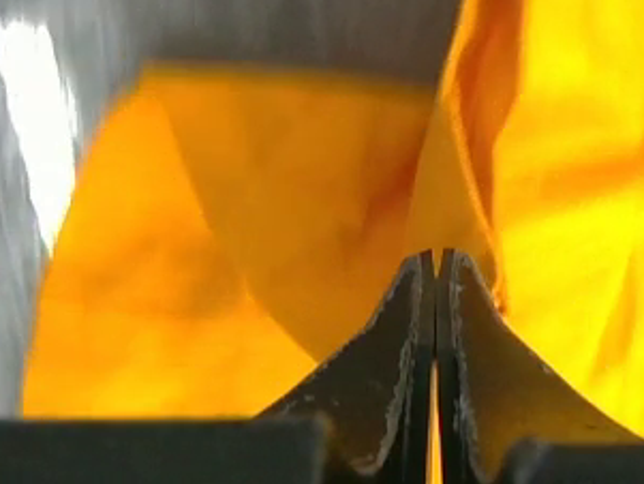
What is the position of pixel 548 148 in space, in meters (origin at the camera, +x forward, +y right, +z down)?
(0.245, 0.068, -0.028)

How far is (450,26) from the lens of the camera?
0.748 feet

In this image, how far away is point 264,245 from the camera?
0.242 meters

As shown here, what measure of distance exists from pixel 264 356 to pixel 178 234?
4.5 centimetres

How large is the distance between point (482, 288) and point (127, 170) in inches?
5.22

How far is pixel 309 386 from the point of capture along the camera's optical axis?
91 mm

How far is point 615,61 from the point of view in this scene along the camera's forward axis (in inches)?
9.22

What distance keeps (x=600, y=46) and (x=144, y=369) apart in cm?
15.9

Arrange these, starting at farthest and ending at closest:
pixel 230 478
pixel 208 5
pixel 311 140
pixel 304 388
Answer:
pixel 311 140 > pixel 208 5 > pixel 304 388 > pixel 230 478

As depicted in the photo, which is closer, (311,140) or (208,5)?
(208,5)

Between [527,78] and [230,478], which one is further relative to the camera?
[527,78]

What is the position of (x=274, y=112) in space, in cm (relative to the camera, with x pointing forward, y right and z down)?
(22.9, -1.2, -3.5)

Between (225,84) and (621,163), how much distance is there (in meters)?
0.123

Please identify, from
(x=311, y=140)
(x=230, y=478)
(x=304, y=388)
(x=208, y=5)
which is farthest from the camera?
(x=311, y=140)

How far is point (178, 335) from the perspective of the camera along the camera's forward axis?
25.0cm

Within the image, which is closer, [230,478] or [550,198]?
[230,478]

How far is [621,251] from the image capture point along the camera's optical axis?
0.880 ft

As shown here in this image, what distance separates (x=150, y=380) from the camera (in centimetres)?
25.0

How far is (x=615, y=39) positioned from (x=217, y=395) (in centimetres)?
15.6

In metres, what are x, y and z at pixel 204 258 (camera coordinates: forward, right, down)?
(0.245, -0.032, 0.004)

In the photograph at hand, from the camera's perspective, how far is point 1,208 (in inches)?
8.82

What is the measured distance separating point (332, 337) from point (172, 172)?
0.211 ft

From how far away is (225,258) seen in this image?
24.6cm
